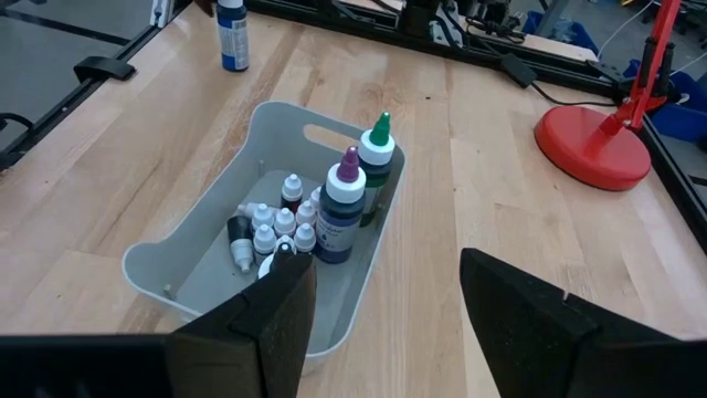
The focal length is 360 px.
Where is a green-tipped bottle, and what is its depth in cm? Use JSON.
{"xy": [377, 145], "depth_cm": 27.0}
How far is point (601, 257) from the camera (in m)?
0.372
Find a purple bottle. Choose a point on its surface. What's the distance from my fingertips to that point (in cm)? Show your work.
Where the fingertips would meet: pixel (389, 263), depth ≈ 10.9 cm
Purple bottle: pixel (343, 197), depth ≈ 25.1 cm
Forward = object depth - fingertip depth = 25.1 - 10.9 = 14.2 cm
Right of the fingertips ≈ -1.9 cm
Down from the fingertips ≈ -2.2 cm
Straight-line distance = √(forward² + right² + down²) = √(14.2² + (-1.9)² + (-2.2)²) = 14.5 cm
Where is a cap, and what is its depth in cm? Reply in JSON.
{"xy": [293, 182], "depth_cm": 30.7}
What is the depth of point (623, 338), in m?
0.056
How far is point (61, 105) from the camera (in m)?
0.374
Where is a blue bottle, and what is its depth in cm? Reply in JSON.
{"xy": [234, 56], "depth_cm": 44.5}
